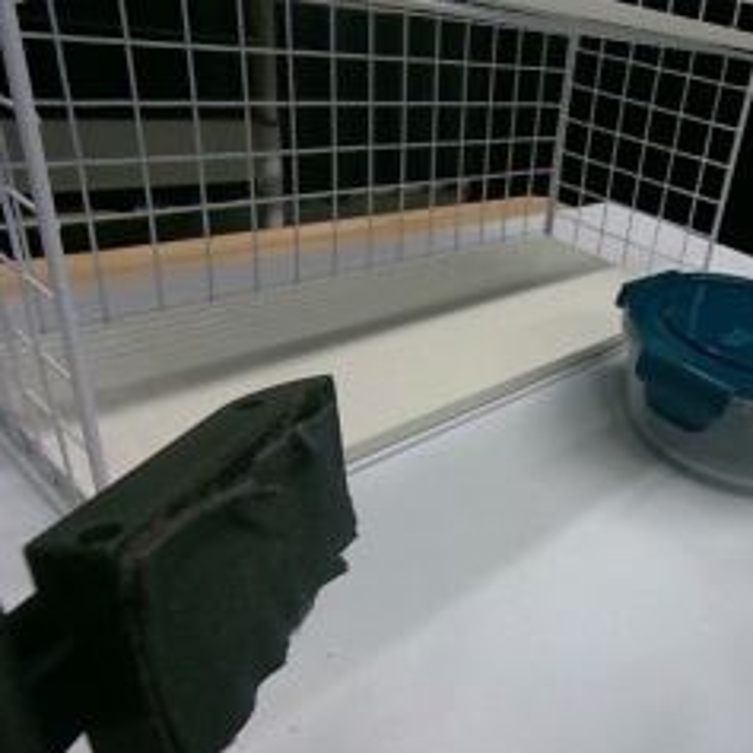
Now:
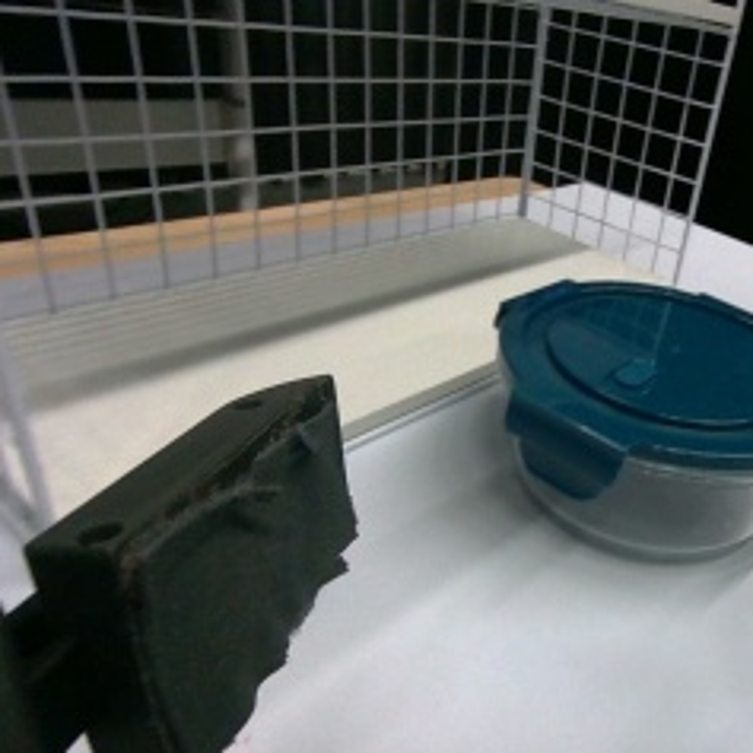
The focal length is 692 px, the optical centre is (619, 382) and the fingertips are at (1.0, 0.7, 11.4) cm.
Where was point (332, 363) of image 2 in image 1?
[370, 373]
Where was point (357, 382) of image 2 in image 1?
[395, 391]
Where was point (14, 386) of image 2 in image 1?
[86, 389]
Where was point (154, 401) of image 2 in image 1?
[199, 408]
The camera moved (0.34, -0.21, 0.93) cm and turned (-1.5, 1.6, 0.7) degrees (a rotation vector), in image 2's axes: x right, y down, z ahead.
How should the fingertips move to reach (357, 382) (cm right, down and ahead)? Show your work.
Match in image 1: (395, 391)
Lens distortion: small, but the parallax is too slight for a reliable depth
Depth by eye ≈ 32.7 cm
Right of the camera = (x − centre x) × depth ÷ focal length = (357 − 619) × 32.7 ÷ 692 = -12.4 cm
Down from the camera = (y − centre y) × depth ÷ focal length = (382 − 382) × 32.7 ÷ 692 = 0.0 cm
From the fingertips = (right, down, depth) − fingertips = (-12.4, 0.0, 32.7) − (1.0, 0.7, 11.4) = (-13.4, -0.7, 21.3) cm
Between the fingers? no
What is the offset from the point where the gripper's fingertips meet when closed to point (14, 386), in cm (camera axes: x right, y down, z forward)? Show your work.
Match in image 1: (86, 389)
Lens distortion: small
Without the rotation = (86, 389) rotated by (1.5, -1.6, -0.7) degrees = (55, 378)
Parallax in x = 55 − 14 = 41 px
Pixels from centre = 55 − 619 = -564 px
Depth = (focal length × move right − pixels from centre × move ahead) ÷ parallax = (692 × 0.34 − (-564) × 0.93) ÷ 41 = (235.28 − (-524.52)) ÷ 41 = 759.8 ÷ 41 = 18.5 cm
Right of the camera ≈ -16.4 cm
Down from the camera ≈ 0.1 cm
From the fingertips = (right, down, depth) − fingertips = (-16.4, 0.1, 18.5) − (1.0, 0.7, 11.4) = (-17.4, -0.6, 7.1) cm
Between the fingers? no
